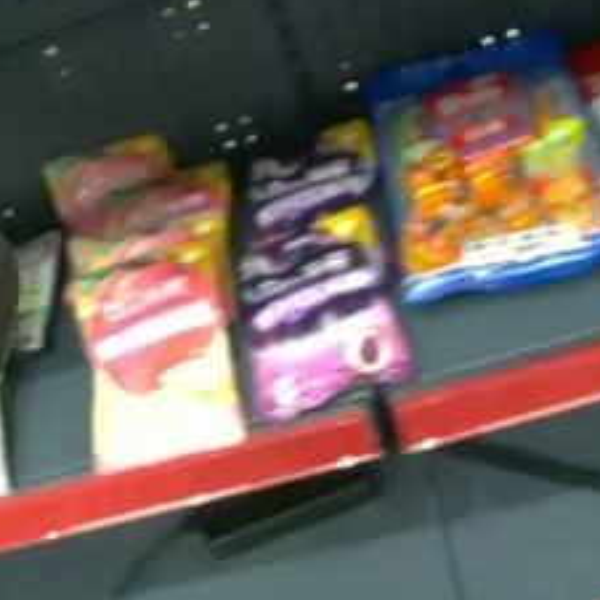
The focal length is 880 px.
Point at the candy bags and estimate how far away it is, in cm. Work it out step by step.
Position in the image: (322, 290)
Endpoints: (238, 288), (394, 258)
Apparent span = sqrt((394 - 238)^2 + (288 - 258)^2) = 159 px
Actual span ≈ 11.8 cm
Depth = focal length * actual span / apparent span = 880 * 11.8 / 159 = 65.3 cm
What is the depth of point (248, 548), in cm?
93.8
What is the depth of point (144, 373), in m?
0.63
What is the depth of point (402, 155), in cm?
65.4
